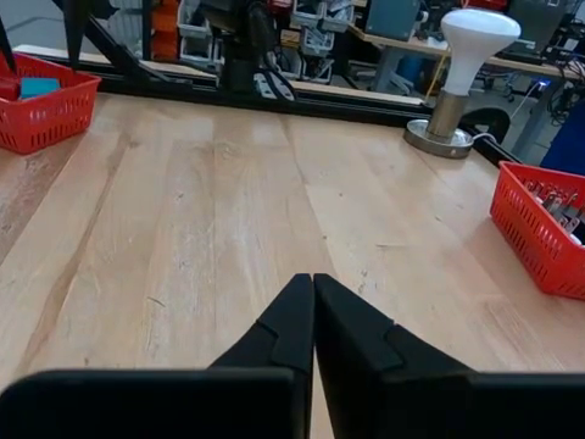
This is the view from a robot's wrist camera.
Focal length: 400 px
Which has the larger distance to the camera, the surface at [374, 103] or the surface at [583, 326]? the surface at [374, 103]
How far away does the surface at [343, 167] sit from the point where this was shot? roughly 0.473 m
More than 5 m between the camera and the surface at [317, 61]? no
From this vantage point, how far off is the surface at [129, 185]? roughly 0.354 m
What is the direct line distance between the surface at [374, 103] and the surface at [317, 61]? roughly 1.539 m
